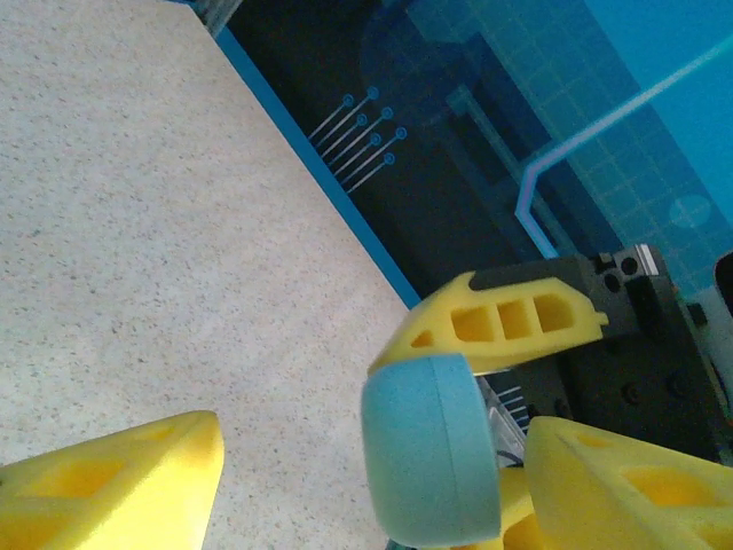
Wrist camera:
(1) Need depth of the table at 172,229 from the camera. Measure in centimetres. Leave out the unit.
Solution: 44.2
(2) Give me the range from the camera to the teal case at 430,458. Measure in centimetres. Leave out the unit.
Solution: 8.1
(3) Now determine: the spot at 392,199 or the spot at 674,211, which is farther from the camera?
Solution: spot at 392,199
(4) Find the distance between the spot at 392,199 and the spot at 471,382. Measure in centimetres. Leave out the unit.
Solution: 64.0
